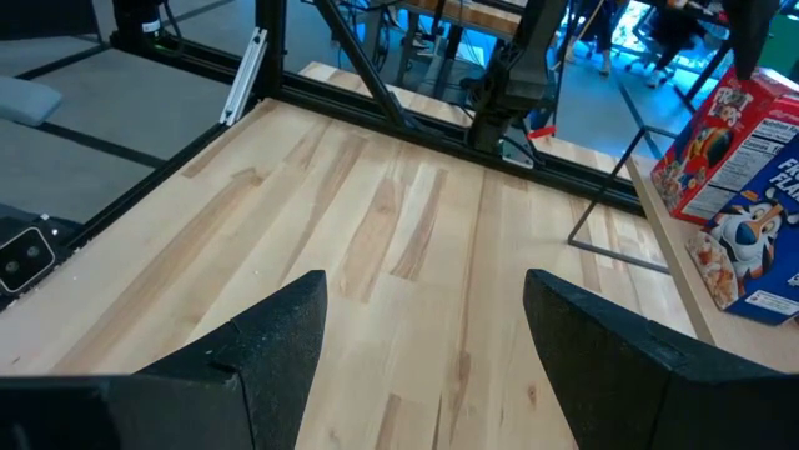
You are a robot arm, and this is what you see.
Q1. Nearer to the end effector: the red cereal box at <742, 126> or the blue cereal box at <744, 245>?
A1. The blue cereal box.

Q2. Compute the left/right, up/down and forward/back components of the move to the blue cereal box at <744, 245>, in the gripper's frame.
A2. Right: 23.3 cm, down: 5.9 cm, forward: 16.3 cm.

